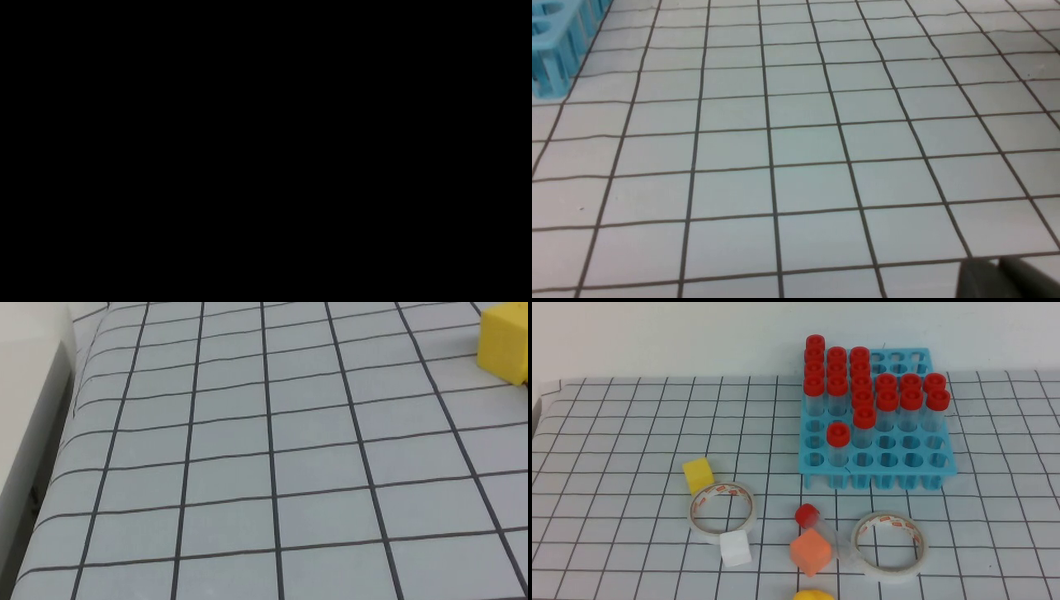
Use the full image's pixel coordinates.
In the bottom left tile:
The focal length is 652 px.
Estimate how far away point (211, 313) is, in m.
0.534
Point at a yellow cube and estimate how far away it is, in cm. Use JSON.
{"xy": [507, 340], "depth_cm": 36.9}
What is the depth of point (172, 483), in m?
0.361
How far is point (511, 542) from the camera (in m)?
0.285
